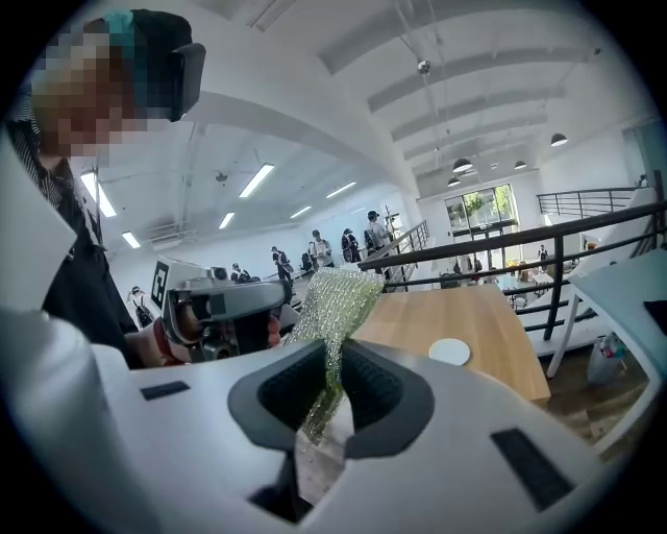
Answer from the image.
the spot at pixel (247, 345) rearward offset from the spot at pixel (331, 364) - 48 millimetres
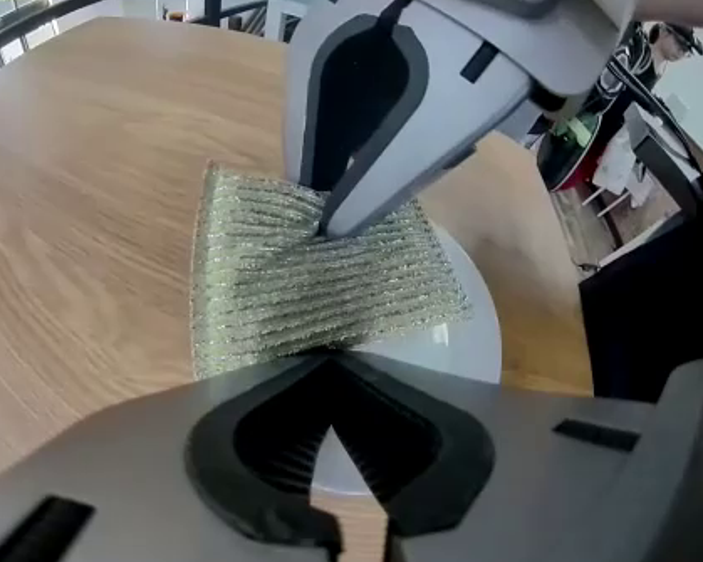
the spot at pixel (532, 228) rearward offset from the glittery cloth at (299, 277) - 123 millimetres
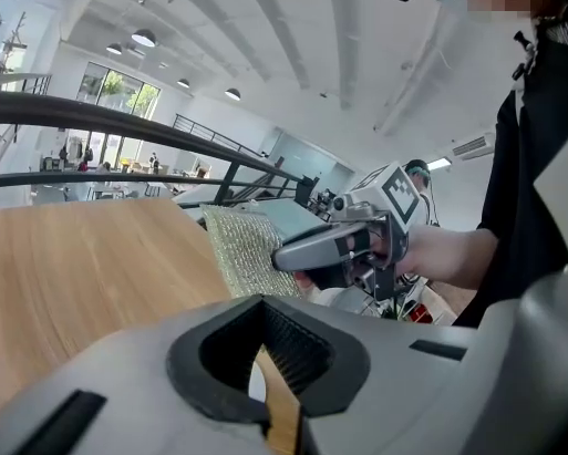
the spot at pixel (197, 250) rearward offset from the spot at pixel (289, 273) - 295 millimetres
